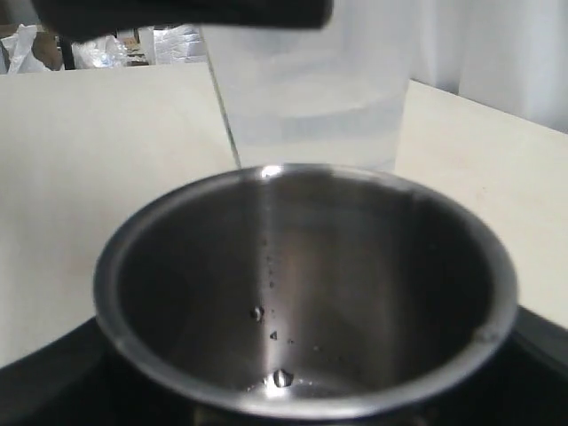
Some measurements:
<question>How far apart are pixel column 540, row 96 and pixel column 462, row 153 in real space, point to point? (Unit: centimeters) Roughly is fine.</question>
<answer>Estimated: 13 cm.</answer>
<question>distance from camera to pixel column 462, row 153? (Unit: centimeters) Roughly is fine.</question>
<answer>It's about 34 cm away.</answer>
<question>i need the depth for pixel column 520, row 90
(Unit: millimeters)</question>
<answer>Depth: 415 mm.</answer>
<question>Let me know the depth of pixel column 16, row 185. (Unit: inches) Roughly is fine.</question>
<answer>Depth: 10 in.</answer>
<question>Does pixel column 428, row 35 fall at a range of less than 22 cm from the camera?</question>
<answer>no</answer>
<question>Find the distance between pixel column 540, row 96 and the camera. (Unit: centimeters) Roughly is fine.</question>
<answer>The camera is 40 cm from pixel column 540, row 96.</answer>
